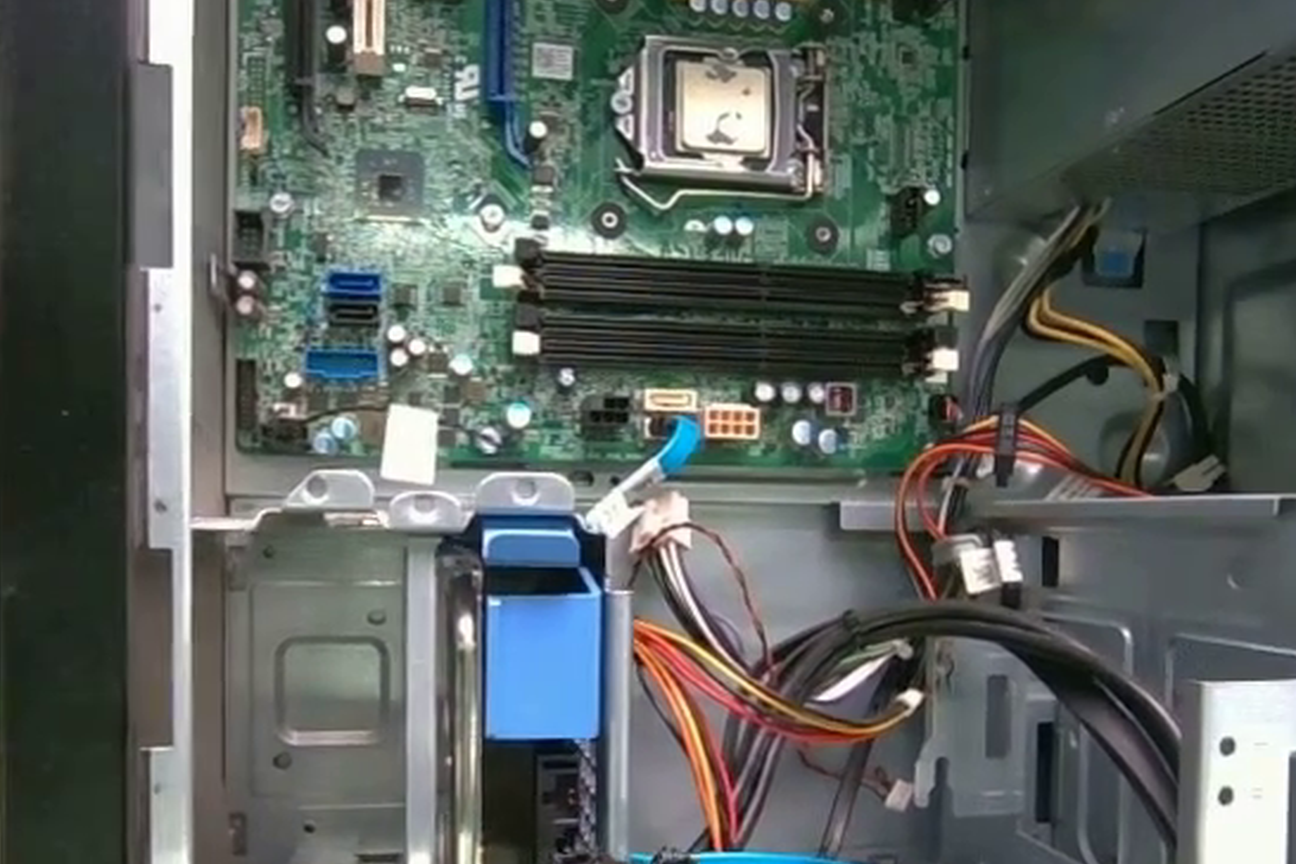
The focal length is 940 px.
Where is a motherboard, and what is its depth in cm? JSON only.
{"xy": [563, 207], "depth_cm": 31.3}
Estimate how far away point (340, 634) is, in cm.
32.0
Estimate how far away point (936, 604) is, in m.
0.276
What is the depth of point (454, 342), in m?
0.308
